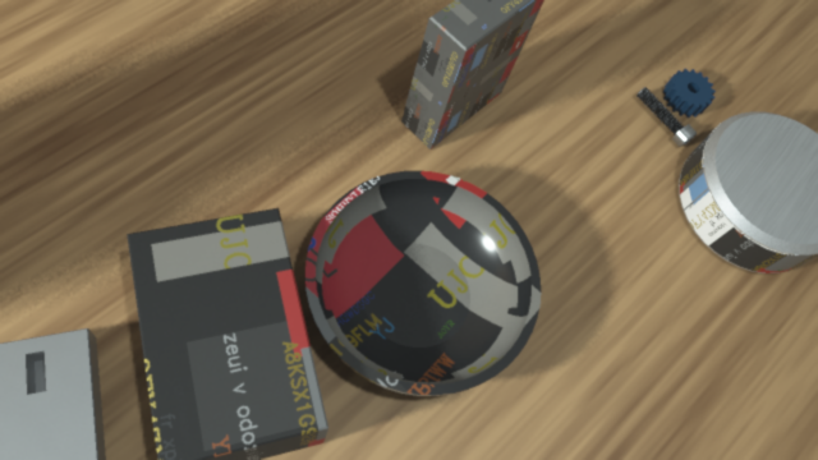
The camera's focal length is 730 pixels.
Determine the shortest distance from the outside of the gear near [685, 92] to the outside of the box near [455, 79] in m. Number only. 0.100
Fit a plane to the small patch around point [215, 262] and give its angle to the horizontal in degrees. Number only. 0
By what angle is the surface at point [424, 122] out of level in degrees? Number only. 90
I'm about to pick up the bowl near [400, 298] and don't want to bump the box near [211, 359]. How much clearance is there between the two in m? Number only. 0.005
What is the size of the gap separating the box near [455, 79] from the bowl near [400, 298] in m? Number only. 0.029
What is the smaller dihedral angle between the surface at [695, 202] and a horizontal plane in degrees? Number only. 90
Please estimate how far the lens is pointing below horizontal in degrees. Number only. 64
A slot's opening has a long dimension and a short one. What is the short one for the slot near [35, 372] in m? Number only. 0.007
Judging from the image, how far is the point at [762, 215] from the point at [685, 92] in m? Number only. 0.094
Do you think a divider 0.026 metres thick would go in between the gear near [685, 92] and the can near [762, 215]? No
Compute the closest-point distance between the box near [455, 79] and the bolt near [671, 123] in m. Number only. 0.080
